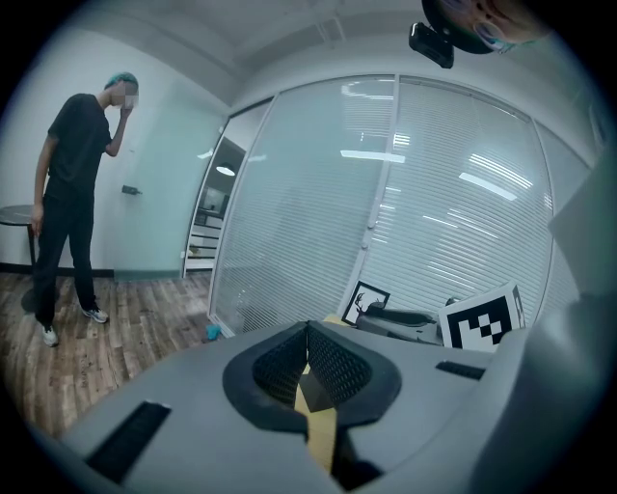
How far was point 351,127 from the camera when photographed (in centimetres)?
71.4

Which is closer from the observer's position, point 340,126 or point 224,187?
point 340,126

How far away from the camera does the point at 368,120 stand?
0.67 m

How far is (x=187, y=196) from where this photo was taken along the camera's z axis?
1487mm

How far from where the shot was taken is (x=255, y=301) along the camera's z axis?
0.96 meters

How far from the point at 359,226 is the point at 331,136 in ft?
1.98

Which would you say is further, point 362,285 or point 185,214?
point 185,214

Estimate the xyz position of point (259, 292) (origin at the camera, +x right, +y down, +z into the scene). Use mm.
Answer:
(-332, 308, 942)

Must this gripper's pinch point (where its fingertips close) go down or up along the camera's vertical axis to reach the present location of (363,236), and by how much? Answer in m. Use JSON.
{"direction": "up", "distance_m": 0.105}

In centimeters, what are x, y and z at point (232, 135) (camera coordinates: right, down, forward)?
(-116.5, -173.2, 176.6)

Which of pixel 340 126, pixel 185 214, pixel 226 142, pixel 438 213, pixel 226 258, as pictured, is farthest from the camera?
pixel 226 142

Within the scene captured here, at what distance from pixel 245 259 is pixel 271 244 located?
0.27 m

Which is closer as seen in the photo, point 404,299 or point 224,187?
point 404,299

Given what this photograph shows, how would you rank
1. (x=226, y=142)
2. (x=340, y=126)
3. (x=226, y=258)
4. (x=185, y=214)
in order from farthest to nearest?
1. (x=226, y=142)
2. (x=185, y=214)
3. (x=226, y=258)
4. (x=340, y=126)

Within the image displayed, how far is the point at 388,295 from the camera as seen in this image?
1.898 ft

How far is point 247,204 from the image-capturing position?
1049mm

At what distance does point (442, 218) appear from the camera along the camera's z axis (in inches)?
19.99

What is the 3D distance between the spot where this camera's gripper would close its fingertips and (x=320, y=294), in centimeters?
67.3

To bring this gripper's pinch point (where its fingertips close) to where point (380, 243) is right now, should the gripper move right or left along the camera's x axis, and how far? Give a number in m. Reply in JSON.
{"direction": "right", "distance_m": 0.323}

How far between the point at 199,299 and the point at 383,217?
1986 mm

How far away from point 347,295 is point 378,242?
0.29 meters

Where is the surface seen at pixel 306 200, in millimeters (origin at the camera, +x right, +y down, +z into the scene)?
(-14, -277, 822)

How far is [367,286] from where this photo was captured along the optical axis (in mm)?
627

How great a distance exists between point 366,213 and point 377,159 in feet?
1.00

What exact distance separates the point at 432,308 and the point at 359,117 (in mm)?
1119

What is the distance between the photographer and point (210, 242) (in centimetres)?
226.1

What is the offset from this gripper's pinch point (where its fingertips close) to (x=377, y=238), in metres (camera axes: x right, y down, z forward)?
(0.312, -0.095, 0.529)
